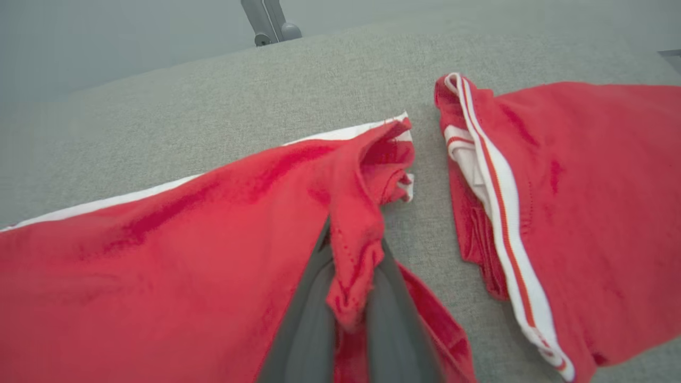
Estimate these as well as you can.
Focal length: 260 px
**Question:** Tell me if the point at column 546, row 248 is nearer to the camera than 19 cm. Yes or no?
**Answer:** yes

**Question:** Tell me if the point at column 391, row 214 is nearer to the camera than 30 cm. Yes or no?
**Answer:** yes

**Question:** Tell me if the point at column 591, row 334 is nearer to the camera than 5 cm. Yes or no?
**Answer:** no

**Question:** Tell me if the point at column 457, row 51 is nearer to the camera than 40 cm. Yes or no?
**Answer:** yes

